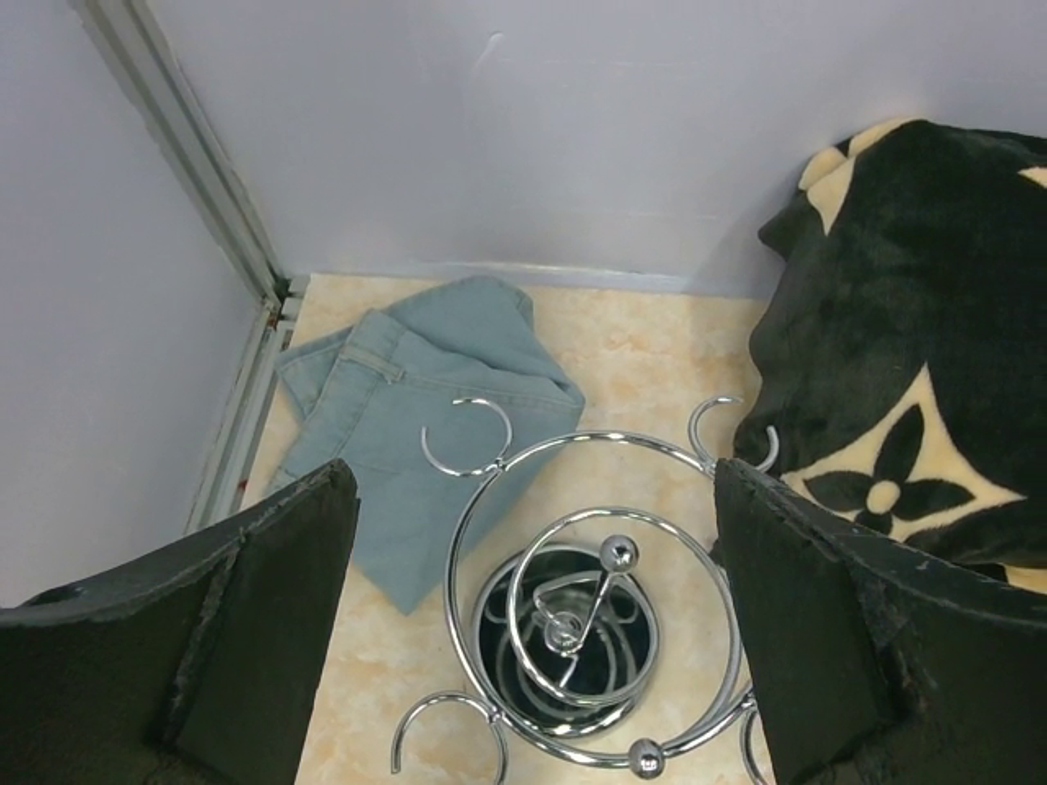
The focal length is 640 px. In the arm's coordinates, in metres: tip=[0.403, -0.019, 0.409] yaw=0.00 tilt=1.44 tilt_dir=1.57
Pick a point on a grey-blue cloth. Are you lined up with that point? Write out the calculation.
Grey-blue cloth: at (365, 385)
Spot straight below the gripper: (536, 693)
Gap right in the image ≈ -0.151 m
Gap up in the image ≈ 0.244 m
Image right, in the arm's axes = (cos(yaw), sin(yaw)) = (cos(0.00), sin(0.00)) = (1.000, 0.000)
Image up, in the arm's axes = (-sin(yaw), cos(yaw)) = (0.000, 1.000)
Move = gap right · image right + gap up · image up = -0.151 · (1.000, 0.000) + 0.244 · (0.000, 1.000) = (-0.151, 0.244) m
New position = tip + move = (0.403, -0.019) + (-0.151, 0.244) = (0.252, 0.225) m
Distance to move = √((-0.151)² + 0.244²) = 0.287 m
Lined up (within 0.02 m)? 0.287 ≥ 0.02, so no
